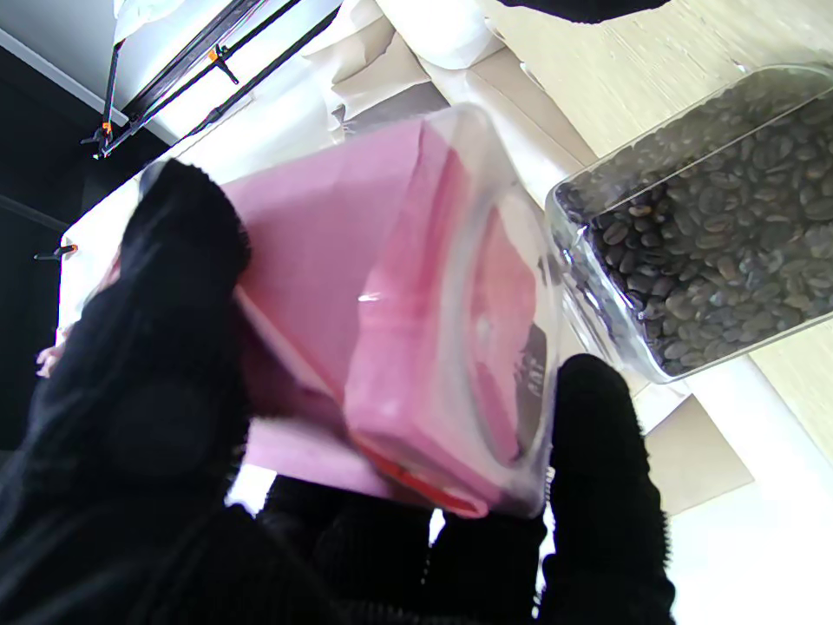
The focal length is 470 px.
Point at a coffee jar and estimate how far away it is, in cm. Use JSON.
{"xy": [743, 226], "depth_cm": 19.2}
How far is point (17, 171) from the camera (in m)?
2.74
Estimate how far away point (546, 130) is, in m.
0.69
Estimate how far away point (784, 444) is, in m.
0.44
